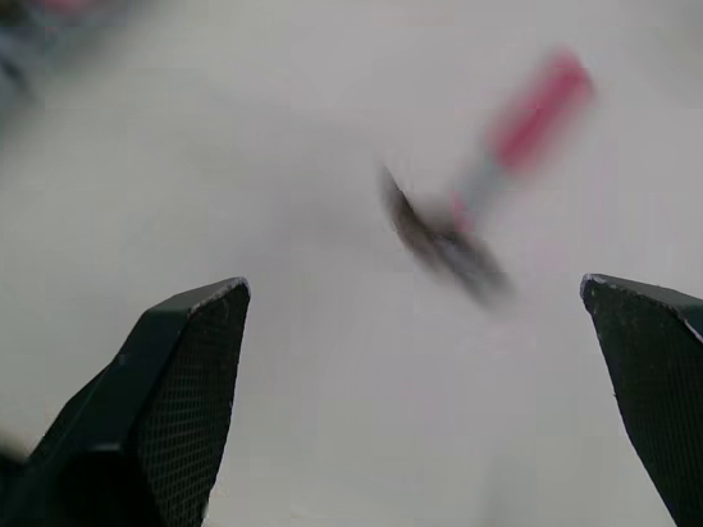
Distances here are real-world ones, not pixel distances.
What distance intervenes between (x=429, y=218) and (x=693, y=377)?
0.196 metres

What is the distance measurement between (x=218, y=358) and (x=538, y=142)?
0.256m

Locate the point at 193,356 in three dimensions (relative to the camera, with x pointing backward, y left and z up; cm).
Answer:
(-7.3, 2.3, -1.3)

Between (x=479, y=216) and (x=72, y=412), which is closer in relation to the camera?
(x=72, y=412)

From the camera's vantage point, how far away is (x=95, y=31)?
0.306 metres

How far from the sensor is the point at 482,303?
9.01 inches

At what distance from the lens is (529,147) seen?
0.934 ft

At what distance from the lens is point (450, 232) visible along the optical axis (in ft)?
0.831

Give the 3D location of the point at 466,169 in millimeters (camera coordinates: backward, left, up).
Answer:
(-276, -64, 52)

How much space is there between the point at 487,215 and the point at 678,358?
196 mm

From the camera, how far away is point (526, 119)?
0.295 metres

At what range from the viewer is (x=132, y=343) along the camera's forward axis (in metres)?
0.068

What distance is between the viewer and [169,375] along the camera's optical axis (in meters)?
0.065

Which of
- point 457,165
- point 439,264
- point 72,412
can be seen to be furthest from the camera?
point 457,165

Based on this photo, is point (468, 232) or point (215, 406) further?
point (468, 232)

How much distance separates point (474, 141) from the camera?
286 mm

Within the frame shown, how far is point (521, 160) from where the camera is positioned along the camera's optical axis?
28.0cm

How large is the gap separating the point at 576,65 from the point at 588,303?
0.278m

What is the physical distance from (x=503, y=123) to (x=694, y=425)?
0.254m

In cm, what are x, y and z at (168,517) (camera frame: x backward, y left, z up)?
(-6.4, 2.3, -3.2)

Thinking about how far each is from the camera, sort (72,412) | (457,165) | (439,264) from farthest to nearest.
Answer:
1. (457,165)
2. (439,264)
3. (72,412)

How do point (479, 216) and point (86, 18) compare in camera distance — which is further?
point (86, 18)

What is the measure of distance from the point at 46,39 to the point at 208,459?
0.320 meters
